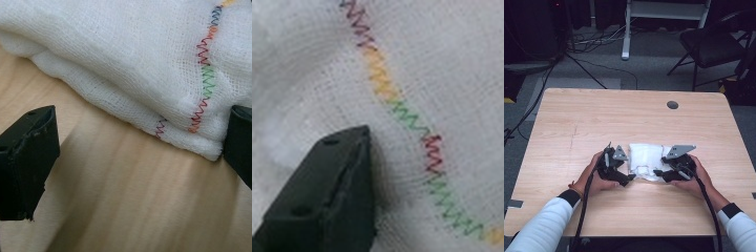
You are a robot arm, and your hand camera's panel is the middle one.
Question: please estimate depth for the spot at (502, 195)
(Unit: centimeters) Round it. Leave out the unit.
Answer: 9

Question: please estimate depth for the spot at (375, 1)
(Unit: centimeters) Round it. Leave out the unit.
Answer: 10

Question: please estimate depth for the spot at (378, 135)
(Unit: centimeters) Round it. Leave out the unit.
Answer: 10

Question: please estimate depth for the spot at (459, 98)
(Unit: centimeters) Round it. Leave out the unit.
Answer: 10

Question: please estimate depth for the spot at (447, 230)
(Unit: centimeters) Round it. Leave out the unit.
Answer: 9

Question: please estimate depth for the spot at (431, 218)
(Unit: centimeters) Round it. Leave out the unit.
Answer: 9

